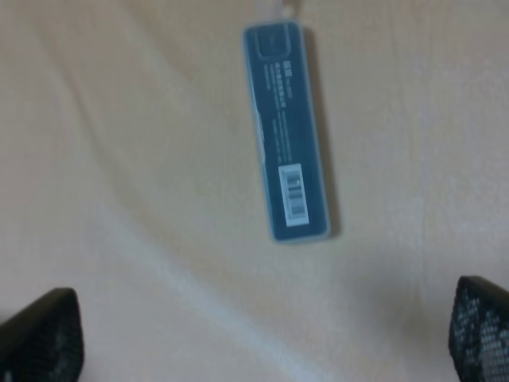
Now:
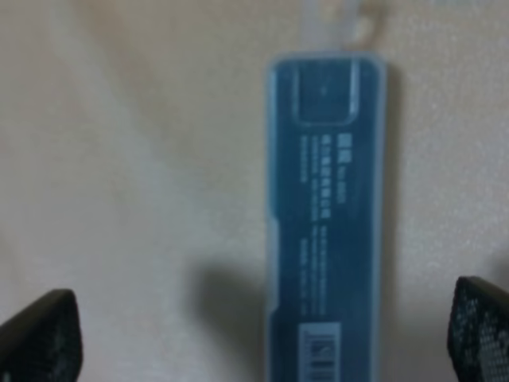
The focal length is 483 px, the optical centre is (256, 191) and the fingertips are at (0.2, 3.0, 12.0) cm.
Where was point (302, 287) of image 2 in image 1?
[277, 146]
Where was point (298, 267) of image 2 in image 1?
[273, 136]
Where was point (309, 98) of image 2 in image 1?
[264, 44]
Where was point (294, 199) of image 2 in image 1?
[265, 99]
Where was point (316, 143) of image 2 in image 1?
[272, 67]
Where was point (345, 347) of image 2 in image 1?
[305, 177]
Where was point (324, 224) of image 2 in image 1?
[283, 110]
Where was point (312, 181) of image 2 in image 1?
[273, 88]
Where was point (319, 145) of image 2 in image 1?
[274, 68]
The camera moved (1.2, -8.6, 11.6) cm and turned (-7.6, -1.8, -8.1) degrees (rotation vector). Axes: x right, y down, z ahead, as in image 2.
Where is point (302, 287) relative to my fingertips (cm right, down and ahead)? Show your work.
In image 1: (277, 146)
Lens distortion: small
With the camera's turn undone = (277, 146) rotated by (7.6, 1.8, 8.1) degrees = (304, 85)
Disparity in y = 85 - 287 = -202 px
Pixels from centre = 85 - 191 = -106 px
Depth = (focal length × move down - pixels from centre × move ahead) / disparity = (483 × (-8.6) - (-106) × 11.6) / (-202) = (-4153.8 - (-1229.6)) / (-202) = -2924.2 / (-202) = 14.5 cm
Right of the camera = (x - centre x) × depth / focal length = (302 - 256) × 14.5 / 483 = 1.4 cm
Down from the camera = (y - centre y) × depth / focal length = (287 - 191) × 14.5 / 483 = 2.9 cm
Offset = (right, down, depth) - fingertips = (1.4, 2.9, 14.5) - (0.2, 3.0, 12.0) = (1.2, -0.1, 2.5) cm
Between the fingers? no
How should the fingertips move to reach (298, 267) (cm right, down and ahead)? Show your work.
In image 1: (273, 136)
Lens distortion: small
With the camera's turn undone = (273, 136) rotated by (7.6, 1.8, 8.1) degrees = (301, 74)
Disparity in y = 74 - 267 = -193 px
Pixels from centre = 74 - 191 = -117 px
Depth = (focal length × move down - pixels from centre × move ahead) / disparity = (483 × (-8.6) - (-117) × 11.6) / (-193) = (-4153.8 - (-1357.2)) / (-193) = -2796.6 / (-193) = 14.5 cm
Right of the camera = (x - centre x) × depth / focal length = (298 - 256) × 14.5 / 483 = 1.3 cm
Down from the camera = (y - centre y) × depth / focal length = (267 - 191) × 14.5 / 483 = 2.3 cm
Offset = (right, down, depth) - fingertips = (1.3, 2.3, 14.5) - (0.2, 3.0, 12.0) = (1.1, -0.7, 2.5) cm
Between the fingers? no
